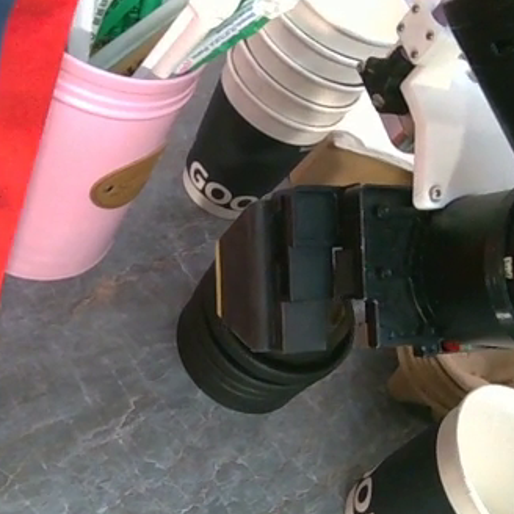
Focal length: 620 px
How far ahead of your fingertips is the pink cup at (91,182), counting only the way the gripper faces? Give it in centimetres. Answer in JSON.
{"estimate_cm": 22}
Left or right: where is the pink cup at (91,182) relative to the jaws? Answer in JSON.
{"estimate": "left"}
